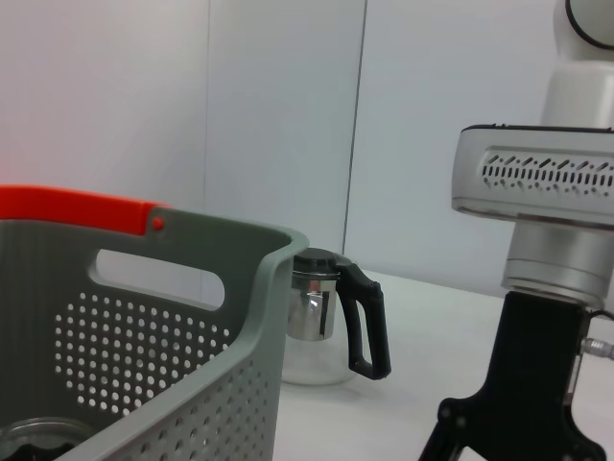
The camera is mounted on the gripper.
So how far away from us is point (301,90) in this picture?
About 78.8 centimetres.
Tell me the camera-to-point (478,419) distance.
I'd estimate 33.8 centimetres.
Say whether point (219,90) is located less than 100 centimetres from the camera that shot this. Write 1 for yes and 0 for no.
1
